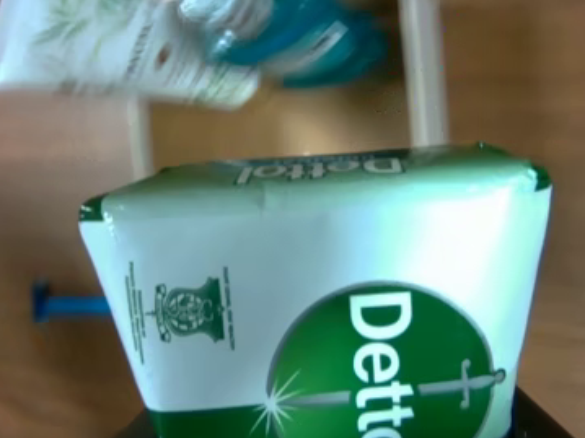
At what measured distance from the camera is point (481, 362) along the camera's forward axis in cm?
6.6

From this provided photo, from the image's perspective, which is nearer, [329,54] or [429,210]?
[429,210]

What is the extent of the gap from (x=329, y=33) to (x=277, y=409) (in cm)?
26.7

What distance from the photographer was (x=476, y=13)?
1.149 feet

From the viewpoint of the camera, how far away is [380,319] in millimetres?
64

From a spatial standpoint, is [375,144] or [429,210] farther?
[375,144]

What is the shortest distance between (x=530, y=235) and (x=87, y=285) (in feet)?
1.643

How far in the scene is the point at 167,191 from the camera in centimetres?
6.6

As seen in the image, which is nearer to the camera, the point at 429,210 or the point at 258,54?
the point at 429,210

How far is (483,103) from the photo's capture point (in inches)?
13.94

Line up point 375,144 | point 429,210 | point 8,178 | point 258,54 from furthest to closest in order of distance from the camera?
1. point 8,178
2. point 375,144
3. point 258,54
4. point 429,210

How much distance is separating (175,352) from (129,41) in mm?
247

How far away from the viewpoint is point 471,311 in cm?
6.4

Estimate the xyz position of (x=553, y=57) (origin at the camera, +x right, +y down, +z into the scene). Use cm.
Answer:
(17.6, -10.9, 33.3)

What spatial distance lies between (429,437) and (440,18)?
1.149 ft

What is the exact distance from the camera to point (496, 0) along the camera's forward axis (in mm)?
344

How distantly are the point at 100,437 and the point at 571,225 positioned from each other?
45.4cm

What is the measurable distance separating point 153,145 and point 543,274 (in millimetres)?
279

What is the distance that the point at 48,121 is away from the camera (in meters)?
0.513

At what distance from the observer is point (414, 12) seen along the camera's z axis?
27.3 cm

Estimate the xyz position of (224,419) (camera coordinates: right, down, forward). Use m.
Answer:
(-0.008, 0.025, 0.068)

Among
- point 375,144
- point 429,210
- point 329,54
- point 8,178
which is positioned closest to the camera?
point 429,210

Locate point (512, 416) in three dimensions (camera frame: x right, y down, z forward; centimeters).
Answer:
(3.0, 2.7, 7.0)
